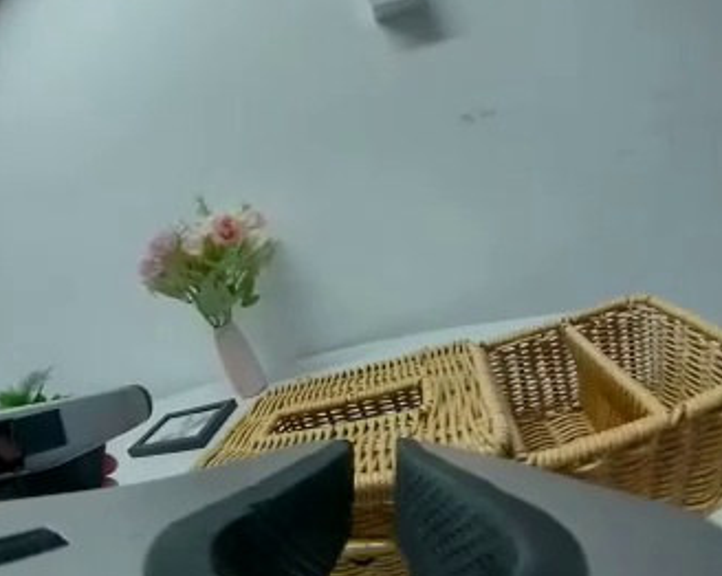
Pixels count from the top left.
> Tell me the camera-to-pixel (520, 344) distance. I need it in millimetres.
around 234 millimetres
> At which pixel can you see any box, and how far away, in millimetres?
(542, 392), 236 millimetres
